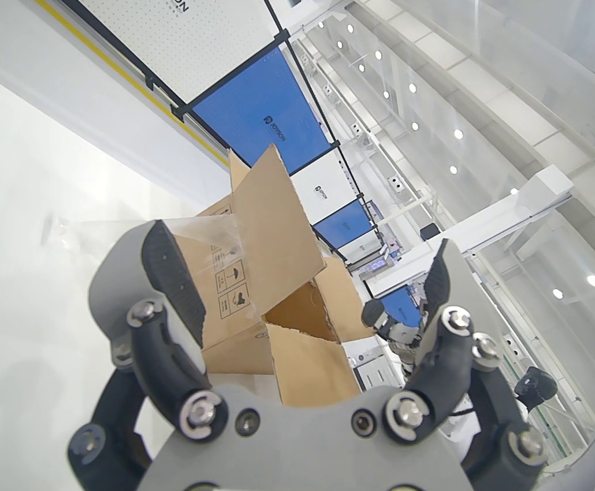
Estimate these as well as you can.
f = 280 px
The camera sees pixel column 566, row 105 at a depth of 6.301 metres.
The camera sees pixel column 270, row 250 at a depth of 0.370 metres.
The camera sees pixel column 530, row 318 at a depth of 8.001 metres.
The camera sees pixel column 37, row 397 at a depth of 0.250 metres.
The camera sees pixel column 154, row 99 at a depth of 2.155 metres.
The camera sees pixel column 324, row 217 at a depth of 4.807 metres.
